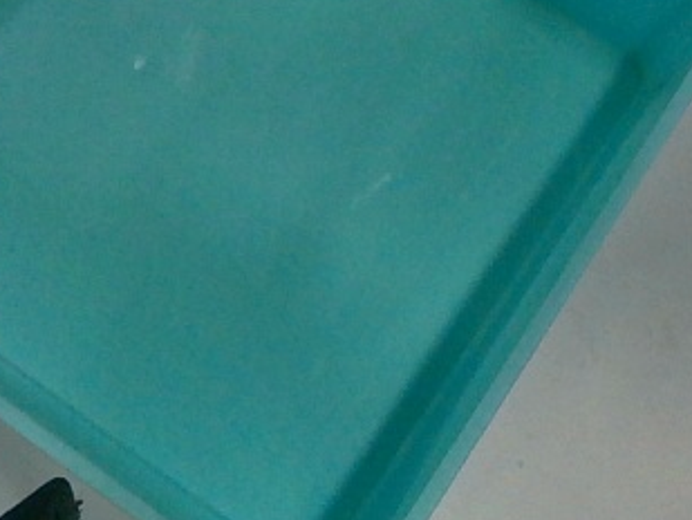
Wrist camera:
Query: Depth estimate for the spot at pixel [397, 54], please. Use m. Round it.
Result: Around 0.34 meters
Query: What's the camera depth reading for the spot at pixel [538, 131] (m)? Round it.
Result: Around 0.33 meters
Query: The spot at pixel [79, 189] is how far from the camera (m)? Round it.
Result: Around 0.31 meters
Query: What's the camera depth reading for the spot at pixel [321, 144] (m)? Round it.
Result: Around 0.32 meters
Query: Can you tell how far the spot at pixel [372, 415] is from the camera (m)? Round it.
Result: Around 0.29 meters
